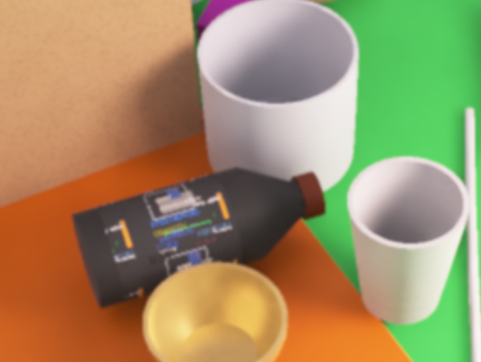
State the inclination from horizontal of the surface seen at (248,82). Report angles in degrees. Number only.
89
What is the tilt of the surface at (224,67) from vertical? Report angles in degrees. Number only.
0
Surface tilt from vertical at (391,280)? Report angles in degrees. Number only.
7
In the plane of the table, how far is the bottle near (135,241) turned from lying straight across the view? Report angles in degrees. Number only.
19
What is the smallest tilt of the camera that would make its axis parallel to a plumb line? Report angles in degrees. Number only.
43
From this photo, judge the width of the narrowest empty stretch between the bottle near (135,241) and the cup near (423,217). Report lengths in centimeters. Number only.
4
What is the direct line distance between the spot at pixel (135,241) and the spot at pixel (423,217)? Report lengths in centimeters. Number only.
18
